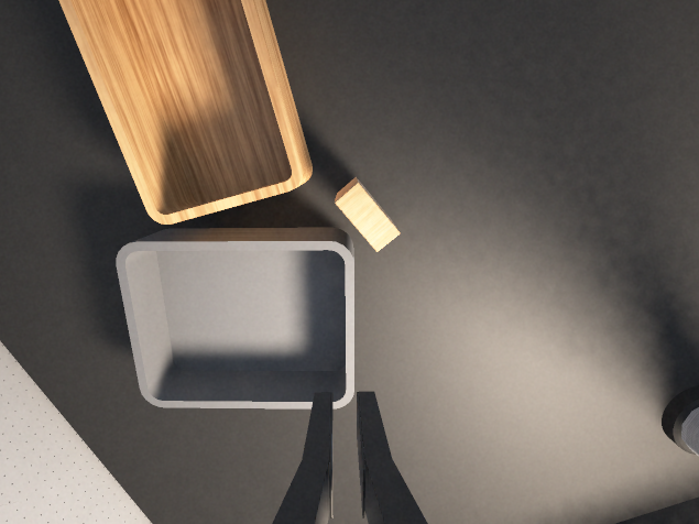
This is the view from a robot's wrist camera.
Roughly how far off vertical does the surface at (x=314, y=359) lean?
90°.
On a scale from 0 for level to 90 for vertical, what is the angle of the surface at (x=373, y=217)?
0°.
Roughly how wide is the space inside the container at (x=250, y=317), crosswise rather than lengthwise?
6.5 inches.
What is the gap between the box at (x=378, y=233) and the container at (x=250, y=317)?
0.8 inches.
